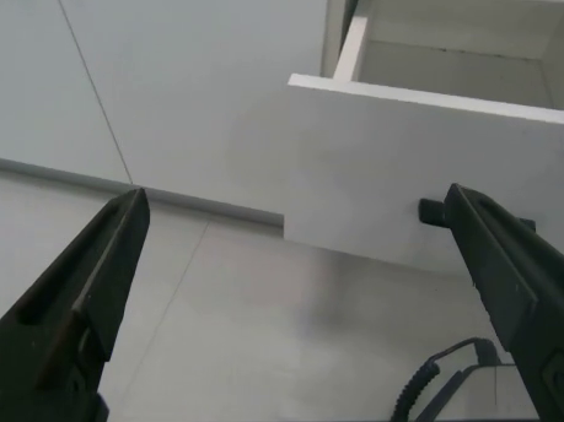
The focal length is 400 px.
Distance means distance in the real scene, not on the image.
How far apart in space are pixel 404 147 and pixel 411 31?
41.3 cm

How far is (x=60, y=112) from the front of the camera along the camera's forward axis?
29.55 inches

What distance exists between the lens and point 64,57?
2.139 feet

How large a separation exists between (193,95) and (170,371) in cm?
48.4

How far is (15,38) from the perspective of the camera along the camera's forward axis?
0.646 metres

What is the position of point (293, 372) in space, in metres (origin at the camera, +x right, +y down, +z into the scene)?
(0.019, 0.291, 0.722)

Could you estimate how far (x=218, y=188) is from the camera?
80.5 cm

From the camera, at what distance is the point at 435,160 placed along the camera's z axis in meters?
0.357

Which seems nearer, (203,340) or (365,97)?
(365,97)

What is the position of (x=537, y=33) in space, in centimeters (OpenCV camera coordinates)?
(39.2, -27.3, 63.4)

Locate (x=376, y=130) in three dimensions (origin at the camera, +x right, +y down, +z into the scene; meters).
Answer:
(0.080, -0.069, 0.350)

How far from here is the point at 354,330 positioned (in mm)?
775

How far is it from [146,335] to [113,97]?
1.445 feet

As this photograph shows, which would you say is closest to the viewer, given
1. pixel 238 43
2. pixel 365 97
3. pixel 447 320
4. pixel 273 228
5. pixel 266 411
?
pixel 365 97

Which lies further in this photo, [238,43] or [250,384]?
[250,384]

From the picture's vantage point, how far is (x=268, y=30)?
54.3 centimetres

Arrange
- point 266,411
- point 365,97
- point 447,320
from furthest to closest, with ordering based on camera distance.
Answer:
point 447,320 → point 266,411 → point 365,97

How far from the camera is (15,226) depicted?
3.020ft

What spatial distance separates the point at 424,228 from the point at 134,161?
1.961 ft

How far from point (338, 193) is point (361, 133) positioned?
0.258ft

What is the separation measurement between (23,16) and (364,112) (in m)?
0.584

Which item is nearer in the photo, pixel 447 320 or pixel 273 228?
pixel 447 320

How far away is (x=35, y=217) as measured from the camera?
3.077 feet
